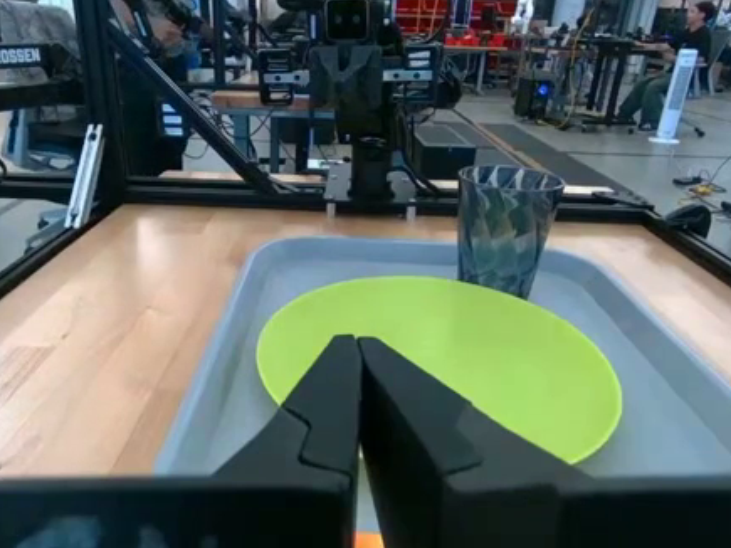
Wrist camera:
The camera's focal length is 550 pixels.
(1) I want to know how far pixel <730, 108> is from pixel <716, 199>.
(A) 1.223m (B) 2.300m
Solution: B
(2) Camera-to-pixel <730, 108> range?
(A) 2.910m (B) 11.397m (C) 5.759m
Solution: C
(3) So which is further, pixel <716, 199> or pixel <66, 237>?
(A) pixel <716, 199> (B) pixel <66, 237>
Solution: A
(4) How far away from the viewer does pixel <241, 259> sit?
(A) 0.587m (B) 0.967m
Solution: A
(5) Need depth of pixel <316, 29> from the camera.
(A) 0.572m (B) 1.135m
Solution: A
